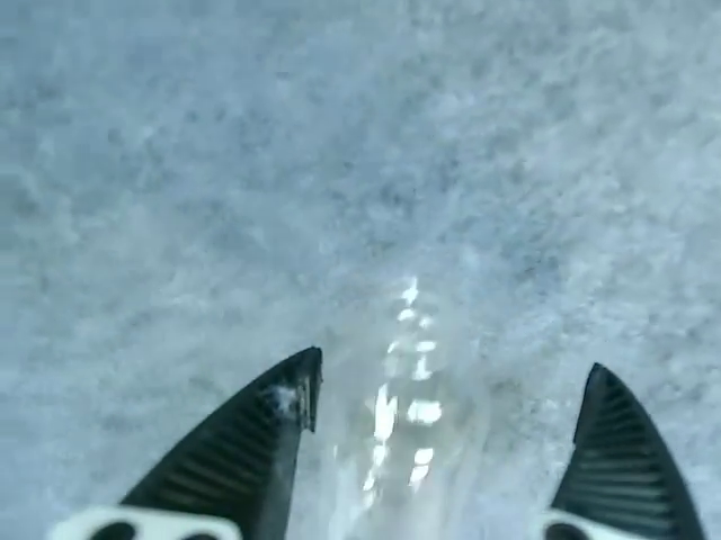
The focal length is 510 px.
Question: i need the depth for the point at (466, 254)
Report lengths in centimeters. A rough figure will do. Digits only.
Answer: 13

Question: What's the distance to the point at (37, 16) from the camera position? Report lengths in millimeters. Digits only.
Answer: 107

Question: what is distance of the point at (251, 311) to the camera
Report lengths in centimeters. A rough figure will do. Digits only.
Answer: 14

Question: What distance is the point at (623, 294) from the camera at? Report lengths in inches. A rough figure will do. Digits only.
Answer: 5

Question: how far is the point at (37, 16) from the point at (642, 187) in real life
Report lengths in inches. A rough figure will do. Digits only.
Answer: 5

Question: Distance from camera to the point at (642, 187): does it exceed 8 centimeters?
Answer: yes

